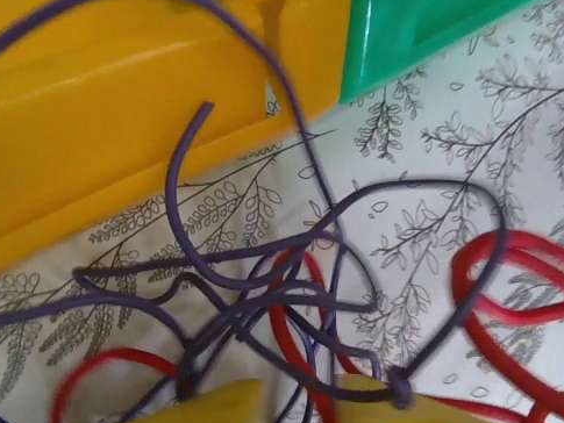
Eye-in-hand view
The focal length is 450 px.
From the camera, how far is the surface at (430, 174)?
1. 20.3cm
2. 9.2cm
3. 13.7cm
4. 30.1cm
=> 3
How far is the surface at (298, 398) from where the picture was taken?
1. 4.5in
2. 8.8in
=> 1
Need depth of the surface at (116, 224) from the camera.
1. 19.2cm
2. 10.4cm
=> 2
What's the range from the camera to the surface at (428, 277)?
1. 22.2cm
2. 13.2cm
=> 2
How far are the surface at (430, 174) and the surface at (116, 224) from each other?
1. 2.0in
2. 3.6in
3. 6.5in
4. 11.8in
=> 2
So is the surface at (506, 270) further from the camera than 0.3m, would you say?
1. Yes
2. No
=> 2
